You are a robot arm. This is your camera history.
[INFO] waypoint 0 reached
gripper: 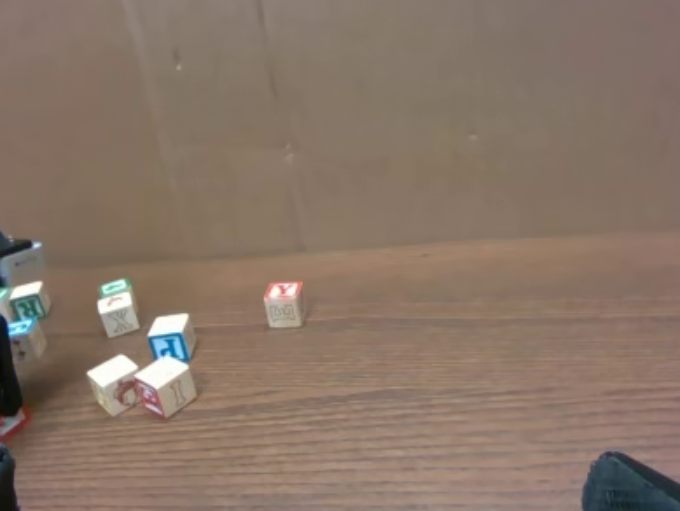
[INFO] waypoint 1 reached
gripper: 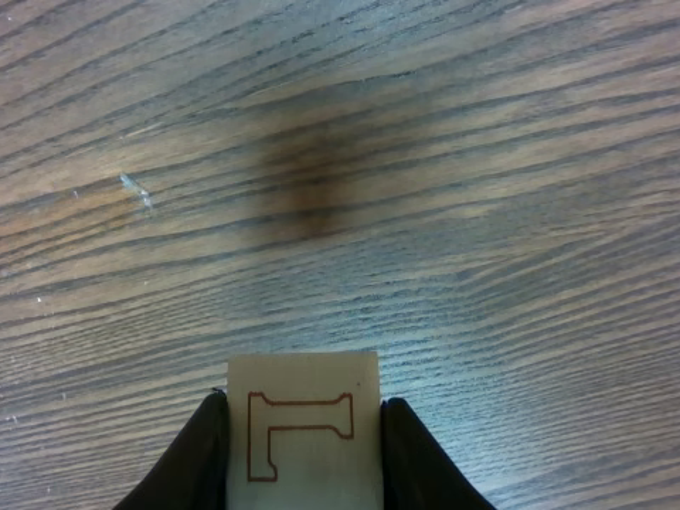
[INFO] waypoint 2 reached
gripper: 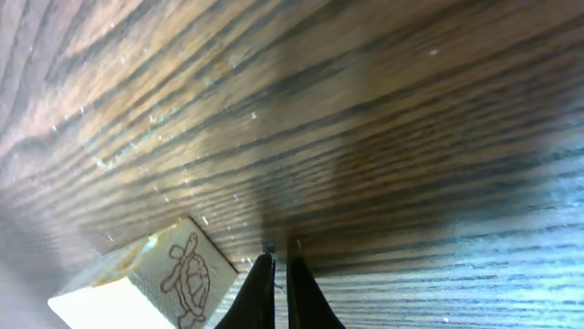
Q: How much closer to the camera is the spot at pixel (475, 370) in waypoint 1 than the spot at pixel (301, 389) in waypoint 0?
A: 9.9 inches
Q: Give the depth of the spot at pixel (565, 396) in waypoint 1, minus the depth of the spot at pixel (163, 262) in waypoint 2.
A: 3.1 inches
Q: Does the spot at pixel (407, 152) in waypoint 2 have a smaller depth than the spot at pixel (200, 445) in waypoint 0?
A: yes
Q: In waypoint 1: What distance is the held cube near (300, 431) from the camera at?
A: roughly 3.3 inches
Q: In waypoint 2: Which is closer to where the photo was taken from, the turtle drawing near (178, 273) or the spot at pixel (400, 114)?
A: the spot at pixel (400, 114)
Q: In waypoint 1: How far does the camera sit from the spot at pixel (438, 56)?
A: roughly 5.3 inches
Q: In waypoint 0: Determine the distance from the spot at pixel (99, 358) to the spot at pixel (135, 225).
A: roughly 9.1 inches
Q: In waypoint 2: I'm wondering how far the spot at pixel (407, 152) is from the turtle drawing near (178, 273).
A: roughly 3.2 inches
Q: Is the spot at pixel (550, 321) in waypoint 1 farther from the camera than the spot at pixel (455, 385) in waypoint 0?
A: no
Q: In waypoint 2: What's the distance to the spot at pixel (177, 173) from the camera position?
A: roughly 3.8 inches
